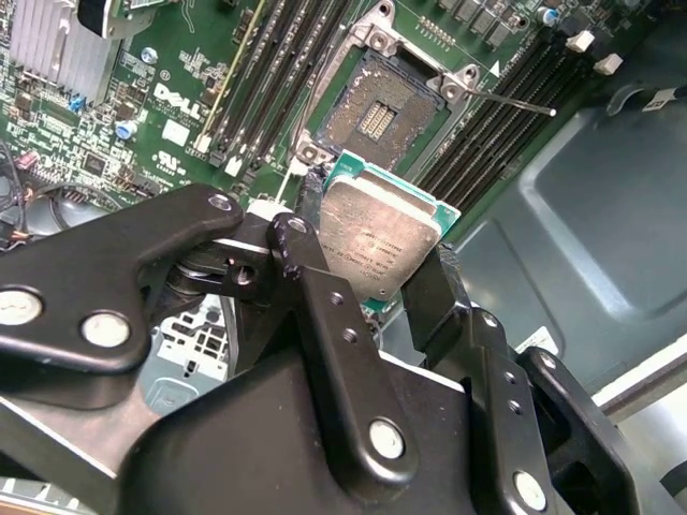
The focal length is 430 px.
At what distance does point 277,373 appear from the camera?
0.074 metres

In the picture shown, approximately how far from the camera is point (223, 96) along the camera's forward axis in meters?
0.232

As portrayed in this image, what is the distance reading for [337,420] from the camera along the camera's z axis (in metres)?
0.065

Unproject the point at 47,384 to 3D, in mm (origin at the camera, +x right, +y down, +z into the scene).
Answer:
(-40, 17, 56)

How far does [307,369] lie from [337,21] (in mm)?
192

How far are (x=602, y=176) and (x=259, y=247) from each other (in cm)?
18.2

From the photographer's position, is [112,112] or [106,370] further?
[112,112]

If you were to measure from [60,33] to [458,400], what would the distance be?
24.6cm

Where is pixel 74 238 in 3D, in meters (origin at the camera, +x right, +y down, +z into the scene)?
(-0.047, -0.003, 0.074)

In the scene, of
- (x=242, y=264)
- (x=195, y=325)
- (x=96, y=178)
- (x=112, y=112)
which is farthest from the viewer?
(x=195, y=325)

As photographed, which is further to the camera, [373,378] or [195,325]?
[195,325]

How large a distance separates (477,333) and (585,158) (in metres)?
0.160

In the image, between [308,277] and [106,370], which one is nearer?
[106,370]

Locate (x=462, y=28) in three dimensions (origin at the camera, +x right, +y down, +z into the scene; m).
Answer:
(0.060, -0.114, 0.212)

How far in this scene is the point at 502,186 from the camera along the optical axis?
26.2 centimetres

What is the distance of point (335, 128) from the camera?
240mm

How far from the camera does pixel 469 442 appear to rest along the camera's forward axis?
0.269 feet

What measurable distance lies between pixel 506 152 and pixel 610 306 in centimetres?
11.5

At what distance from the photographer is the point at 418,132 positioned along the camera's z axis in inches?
9.49

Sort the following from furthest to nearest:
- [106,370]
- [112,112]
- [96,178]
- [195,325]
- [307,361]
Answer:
[195,325] → [96,178] → [112,112] → [307,361] → [106,370]

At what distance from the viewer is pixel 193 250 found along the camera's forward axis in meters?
0.100

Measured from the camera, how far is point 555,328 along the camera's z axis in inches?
7.27

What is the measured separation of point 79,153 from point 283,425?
0.255 metres
